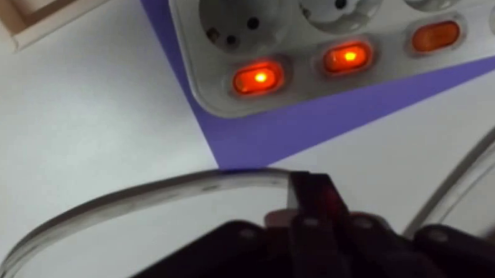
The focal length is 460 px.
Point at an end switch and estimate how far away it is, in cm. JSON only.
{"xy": [258, 78], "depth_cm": 20.5}
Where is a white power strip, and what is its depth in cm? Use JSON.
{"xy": [292, 34], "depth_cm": 20.0}
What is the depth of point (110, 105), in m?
0.242
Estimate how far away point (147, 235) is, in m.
0.270
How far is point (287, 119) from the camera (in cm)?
25.3
